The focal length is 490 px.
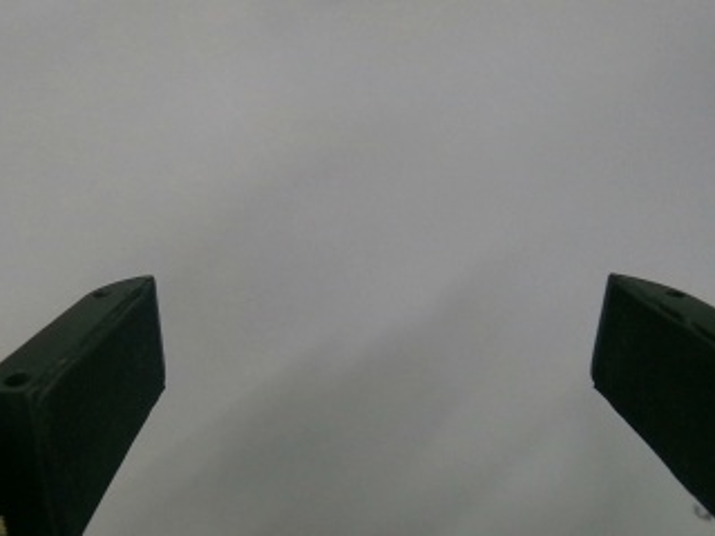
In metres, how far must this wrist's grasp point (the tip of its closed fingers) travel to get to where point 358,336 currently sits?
0.032

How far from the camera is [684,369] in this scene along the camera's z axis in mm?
77

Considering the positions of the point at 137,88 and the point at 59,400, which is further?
the point at 137,88

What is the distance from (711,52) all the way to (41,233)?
265mm

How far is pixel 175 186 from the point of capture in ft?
0.564

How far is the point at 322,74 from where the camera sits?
0.655 ft

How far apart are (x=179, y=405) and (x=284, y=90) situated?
129 millimetres

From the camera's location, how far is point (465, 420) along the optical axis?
0.131 m

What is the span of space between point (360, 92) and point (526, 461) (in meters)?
0.143

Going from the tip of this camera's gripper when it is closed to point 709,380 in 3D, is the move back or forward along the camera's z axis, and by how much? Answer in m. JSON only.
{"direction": "back", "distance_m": 0.042}

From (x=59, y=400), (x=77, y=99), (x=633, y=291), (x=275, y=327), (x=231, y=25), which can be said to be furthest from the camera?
(x=231, y=25)

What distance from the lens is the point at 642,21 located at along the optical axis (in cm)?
21.2

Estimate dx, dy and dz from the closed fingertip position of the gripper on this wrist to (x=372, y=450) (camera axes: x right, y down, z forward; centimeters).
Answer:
(0.2, 4.0, 1.3)

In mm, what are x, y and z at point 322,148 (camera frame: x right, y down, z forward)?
(-13, -44, 180)

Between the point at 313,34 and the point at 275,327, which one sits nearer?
the point at 275,327

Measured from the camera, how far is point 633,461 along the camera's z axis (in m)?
0.126

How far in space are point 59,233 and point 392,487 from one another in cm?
13.7

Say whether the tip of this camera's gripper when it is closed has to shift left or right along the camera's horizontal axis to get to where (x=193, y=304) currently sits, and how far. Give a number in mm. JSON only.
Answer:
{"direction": "left", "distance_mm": 53}

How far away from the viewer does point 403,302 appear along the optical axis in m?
0.148

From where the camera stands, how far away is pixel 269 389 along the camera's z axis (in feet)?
0.443

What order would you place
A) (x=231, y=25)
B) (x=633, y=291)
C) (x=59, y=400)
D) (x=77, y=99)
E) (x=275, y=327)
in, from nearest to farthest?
(x=59, y=400)
(x=633, y=291)
(x=275, y=327)
(x=77, y=99)
(x=231, y=25)

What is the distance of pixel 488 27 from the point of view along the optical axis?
0.696ft

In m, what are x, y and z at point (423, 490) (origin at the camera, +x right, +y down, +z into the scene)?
(0.016, 0.056, 0.122)

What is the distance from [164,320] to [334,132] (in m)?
0.092

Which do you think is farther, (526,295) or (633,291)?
(526,295)

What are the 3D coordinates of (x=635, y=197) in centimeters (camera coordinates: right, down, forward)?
(9.2, -2.3, 16.7)

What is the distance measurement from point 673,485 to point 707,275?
0.065 metres
